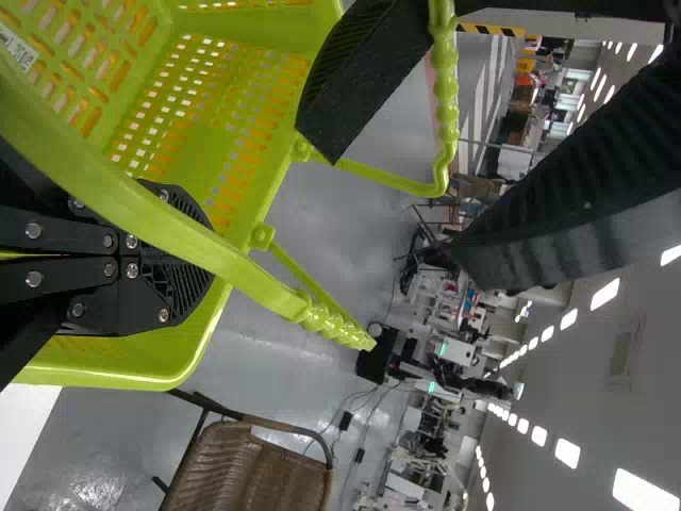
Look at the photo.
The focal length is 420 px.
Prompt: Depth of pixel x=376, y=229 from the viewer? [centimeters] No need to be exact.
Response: 376 cm

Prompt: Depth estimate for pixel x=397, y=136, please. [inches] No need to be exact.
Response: 147 in

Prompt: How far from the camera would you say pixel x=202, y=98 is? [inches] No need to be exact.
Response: 15 in

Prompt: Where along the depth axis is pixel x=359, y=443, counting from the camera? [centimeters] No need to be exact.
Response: 550 cm

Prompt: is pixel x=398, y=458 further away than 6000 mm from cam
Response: yes

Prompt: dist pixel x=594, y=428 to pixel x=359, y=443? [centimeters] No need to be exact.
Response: 286 cm

